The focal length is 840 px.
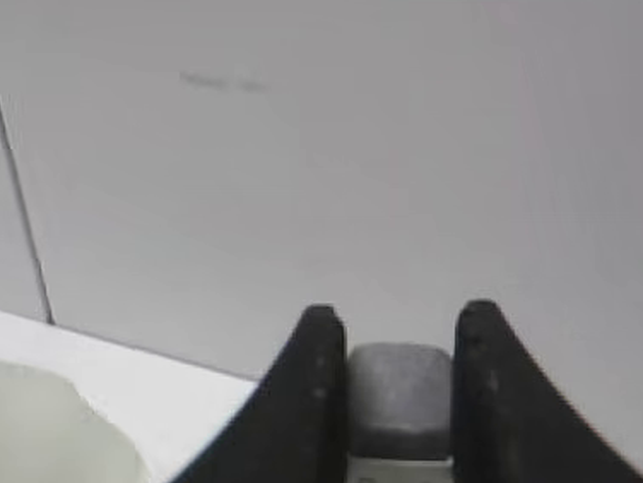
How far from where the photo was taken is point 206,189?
0.49 metres

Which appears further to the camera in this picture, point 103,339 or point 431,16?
point 103,339

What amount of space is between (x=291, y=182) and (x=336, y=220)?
1.25 inches

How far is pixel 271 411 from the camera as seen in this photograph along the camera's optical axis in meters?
0.09

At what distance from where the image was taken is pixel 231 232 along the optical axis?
0.50 m

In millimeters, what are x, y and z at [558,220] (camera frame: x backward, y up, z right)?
(-403, 10, 116)

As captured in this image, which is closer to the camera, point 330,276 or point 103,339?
point 330,276

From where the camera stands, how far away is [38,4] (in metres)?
0.48

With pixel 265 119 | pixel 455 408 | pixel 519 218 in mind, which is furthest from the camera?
pixel 265 119

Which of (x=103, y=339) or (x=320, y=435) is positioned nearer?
(x=320, y=435)

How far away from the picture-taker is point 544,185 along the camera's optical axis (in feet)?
1.31

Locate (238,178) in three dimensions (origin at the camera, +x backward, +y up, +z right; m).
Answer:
(-0.477, 0.035, -0.046)

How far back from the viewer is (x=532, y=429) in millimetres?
85

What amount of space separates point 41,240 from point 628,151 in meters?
0.38

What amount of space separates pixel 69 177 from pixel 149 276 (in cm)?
7.7

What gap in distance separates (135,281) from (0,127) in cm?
12.3

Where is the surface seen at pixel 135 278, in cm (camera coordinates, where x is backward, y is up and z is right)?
(-54.8, -2.3, -11.6)

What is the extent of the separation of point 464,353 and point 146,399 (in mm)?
431

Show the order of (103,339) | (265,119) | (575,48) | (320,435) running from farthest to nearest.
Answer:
(103,339)
(265,119)
(575,48)
(320,435)

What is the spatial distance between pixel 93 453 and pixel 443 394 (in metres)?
0.36

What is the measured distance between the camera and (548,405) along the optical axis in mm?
89

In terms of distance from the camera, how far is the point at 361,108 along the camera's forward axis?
0.42m

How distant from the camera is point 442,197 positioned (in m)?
0.43
